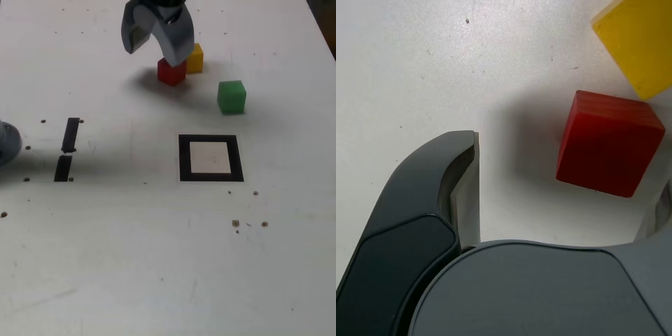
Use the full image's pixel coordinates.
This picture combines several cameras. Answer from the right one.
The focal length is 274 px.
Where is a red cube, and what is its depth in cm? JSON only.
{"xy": [609, 143], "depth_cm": 13.0}
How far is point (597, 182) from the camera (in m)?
0.142
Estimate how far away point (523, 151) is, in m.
0.190
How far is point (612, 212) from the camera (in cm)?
19.2
